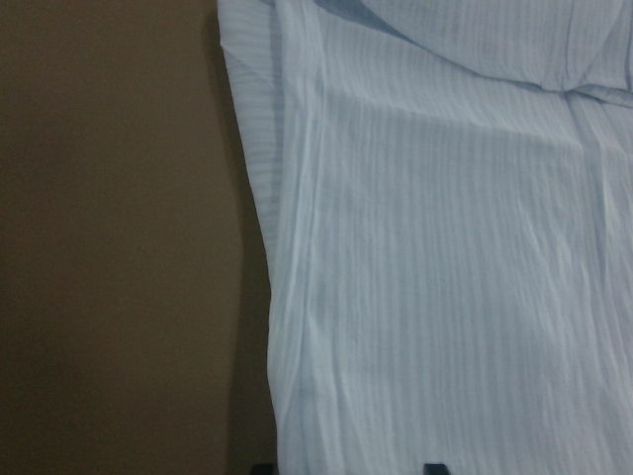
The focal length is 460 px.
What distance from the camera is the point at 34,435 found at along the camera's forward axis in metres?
0.150

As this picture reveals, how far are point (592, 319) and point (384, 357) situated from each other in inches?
3.89

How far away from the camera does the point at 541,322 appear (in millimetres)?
197

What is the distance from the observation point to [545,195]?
218 millimetres

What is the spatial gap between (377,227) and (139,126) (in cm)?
10.7

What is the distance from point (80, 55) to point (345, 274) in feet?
0.473

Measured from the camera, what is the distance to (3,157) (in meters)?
0.174

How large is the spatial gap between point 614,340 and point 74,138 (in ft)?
0.800

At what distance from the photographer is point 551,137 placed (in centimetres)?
22.9

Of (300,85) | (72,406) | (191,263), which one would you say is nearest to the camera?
(72,406)

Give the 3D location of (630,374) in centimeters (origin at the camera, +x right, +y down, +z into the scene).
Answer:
(13.7, 5.9, 20.1)

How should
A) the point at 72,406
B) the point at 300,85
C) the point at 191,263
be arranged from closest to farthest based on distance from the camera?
the point at 72,406 < the point at 191,263 < the point at 300,85

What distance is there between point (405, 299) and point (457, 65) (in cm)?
12.4

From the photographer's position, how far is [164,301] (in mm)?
171

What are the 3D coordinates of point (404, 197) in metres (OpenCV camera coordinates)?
(0.038, -0.019, 0.203)

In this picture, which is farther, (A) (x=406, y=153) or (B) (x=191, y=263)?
(A) (x=406, y=153)

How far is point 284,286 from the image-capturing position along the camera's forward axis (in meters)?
0.180

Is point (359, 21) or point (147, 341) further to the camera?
point (359, 21)

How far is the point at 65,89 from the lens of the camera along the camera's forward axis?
0.187 metres

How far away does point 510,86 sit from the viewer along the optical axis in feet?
0.769

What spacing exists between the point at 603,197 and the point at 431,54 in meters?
0.110

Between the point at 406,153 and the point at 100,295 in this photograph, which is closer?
the point at 100,295

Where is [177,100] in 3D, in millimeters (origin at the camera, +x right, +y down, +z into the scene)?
(-59, -60, 196)
